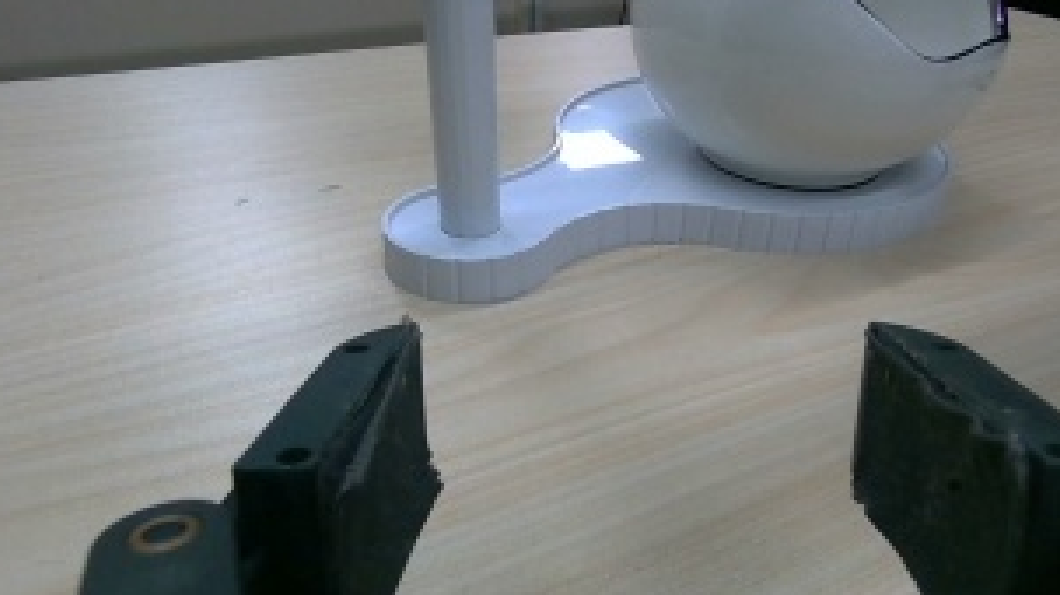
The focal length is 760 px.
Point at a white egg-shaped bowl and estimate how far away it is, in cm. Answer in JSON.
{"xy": [806, 61], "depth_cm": 23.0}
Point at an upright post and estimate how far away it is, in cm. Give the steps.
Location: (460, 75)
Edge pixels: (428, 70), (495, 70)
Apparent size = 495 - 428 = 67 px
Real size ≈ 1.9 cm
Depth = focal length · real size / apparent size = 760 · 1.9 / 67 = 21.6 cm
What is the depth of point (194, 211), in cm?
27.8
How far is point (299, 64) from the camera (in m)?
0.438
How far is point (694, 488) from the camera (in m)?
0.171
